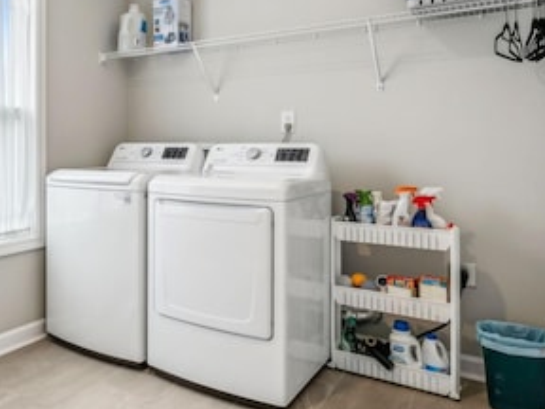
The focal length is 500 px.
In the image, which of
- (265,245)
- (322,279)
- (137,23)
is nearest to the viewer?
(265,245)

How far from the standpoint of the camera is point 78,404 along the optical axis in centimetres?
211

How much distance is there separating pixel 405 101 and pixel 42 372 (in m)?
2.26

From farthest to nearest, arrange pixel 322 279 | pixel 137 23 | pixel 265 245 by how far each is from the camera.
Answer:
pixel 137 23 → pixel 322 279 → pixel 265 245

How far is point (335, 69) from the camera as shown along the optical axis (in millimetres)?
2850

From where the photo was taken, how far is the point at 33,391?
216cm

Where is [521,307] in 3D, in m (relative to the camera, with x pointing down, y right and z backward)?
(0.44, 1.05, -2.67)

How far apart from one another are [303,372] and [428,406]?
0.51 m

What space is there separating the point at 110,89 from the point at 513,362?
257cm

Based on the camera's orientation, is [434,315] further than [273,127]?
No

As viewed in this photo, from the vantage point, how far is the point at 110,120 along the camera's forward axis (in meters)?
3.24

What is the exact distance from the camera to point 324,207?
2.62m

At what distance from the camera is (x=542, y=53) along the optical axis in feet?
7.90

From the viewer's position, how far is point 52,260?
2649 millimetres

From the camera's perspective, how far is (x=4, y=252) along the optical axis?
2.45 m

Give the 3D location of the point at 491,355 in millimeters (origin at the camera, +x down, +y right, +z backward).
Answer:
(593, 827, -2402)

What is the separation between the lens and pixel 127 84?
338 centimetres

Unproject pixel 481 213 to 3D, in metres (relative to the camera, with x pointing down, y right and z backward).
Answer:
(0.02, 0.91, -2.69)

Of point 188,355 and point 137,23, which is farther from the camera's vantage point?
point 137,23

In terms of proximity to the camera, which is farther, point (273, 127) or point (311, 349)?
point (273, 127)

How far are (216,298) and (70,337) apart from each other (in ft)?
3.19

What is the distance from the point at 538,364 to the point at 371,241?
29.3 inches

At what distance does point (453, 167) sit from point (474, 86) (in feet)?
1.28
